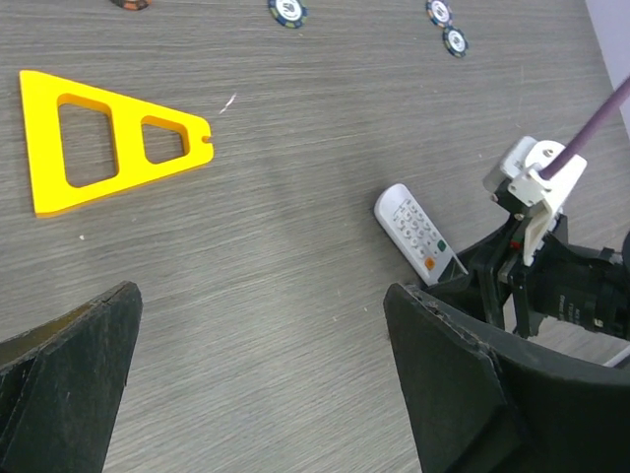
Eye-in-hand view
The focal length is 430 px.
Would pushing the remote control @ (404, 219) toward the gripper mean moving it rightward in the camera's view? No.
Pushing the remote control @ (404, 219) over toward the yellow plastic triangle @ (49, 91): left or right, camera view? Left.
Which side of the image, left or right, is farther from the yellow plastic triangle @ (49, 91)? Right.
